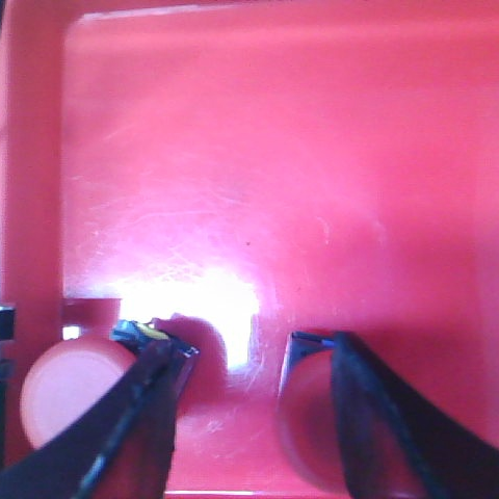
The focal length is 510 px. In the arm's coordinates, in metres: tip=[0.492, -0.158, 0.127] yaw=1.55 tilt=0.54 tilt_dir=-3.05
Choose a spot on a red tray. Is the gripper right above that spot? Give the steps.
Red tray: pixel (263, 171)
Where the gripper would land: (276, 356)
Gap right in the image ~ -0.004 m
Gap up in the image ~ 0.081 m
Image right, in the arm's axes = (cos(yaw), sin(yaw)) = (cos(1.55), sin(1.55)) = (0.021, 1.000)
Image up, in the arm's axes = (-sin(yaw), cos(yaw)) = (-1.000, 0.021)
Move = gap right * image right + gap up * image up = -0.004 * (0.021, 1.000) + 0.081 * (-1.000, 0.021) = (-0.081, -0.002) m
Target = tip + move = (0.492, -0.158) + (-0.081, -0.002) = (0.411, -0.160) m
Distance to move = sqrt((-0.081)**2 + (-0.002)**2) = 0.081 m
Lined up (within 0.02 m)? 0.081 >= 0.02, so no
